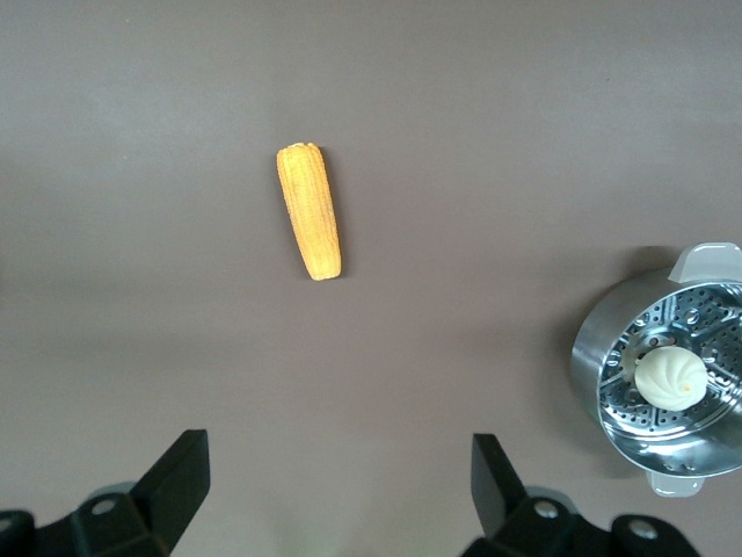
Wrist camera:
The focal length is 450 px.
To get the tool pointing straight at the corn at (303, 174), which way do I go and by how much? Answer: left: 2.5 in and up: 5.3 in
